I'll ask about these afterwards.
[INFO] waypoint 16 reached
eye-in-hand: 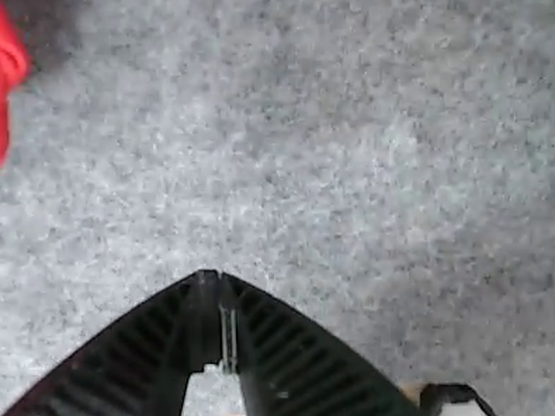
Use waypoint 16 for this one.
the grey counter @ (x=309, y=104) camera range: 14.4 cm
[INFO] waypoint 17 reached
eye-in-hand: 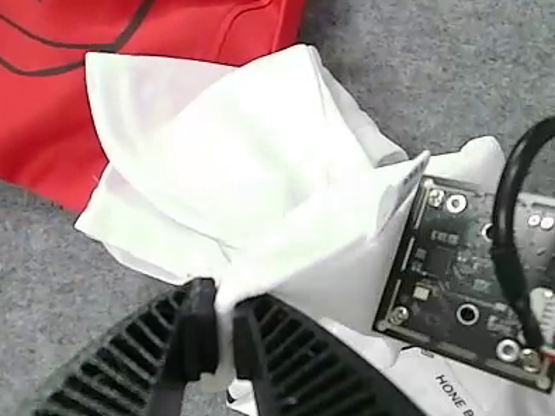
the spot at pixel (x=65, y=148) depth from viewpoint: 27.3 cm
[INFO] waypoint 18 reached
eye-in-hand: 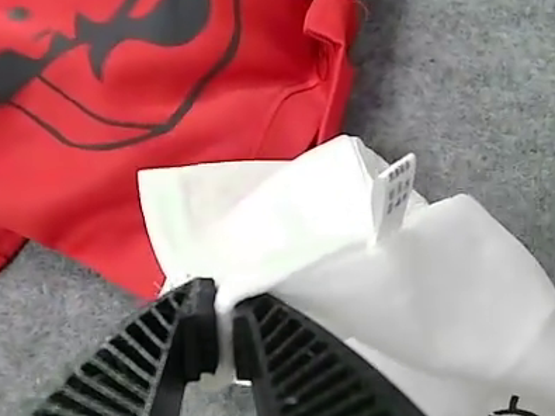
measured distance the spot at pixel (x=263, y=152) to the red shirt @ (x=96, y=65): 7.6 cm
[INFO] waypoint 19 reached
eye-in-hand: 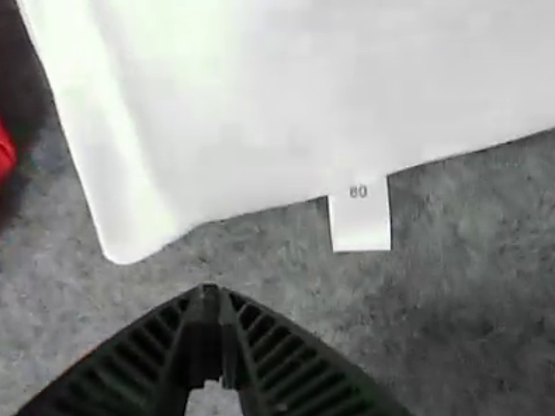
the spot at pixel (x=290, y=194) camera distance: 17.5 cm
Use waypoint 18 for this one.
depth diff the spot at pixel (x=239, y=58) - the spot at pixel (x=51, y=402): 17.2 cm
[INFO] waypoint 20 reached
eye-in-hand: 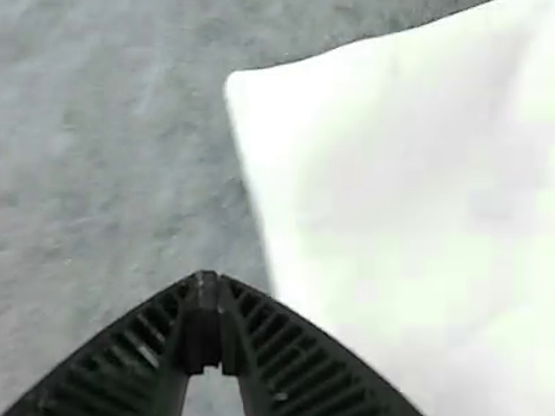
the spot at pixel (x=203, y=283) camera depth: 12.7 cm
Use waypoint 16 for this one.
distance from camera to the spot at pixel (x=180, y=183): 15.2 cm
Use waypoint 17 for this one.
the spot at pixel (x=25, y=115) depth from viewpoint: 25.6 cm
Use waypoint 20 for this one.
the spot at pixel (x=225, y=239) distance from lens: 20.9 cm
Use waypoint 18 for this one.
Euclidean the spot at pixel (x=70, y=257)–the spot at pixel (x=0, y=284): 3.7 cm
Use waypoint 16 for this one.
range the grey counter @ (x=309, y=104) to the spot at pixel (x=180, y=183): 3.6 cm
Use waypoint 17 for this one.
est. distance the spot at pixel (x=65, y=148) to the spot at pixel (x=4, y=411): 12.1 cm
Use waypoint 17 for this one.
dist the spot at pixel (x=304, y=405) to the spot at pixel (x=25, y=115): 20.6 cm
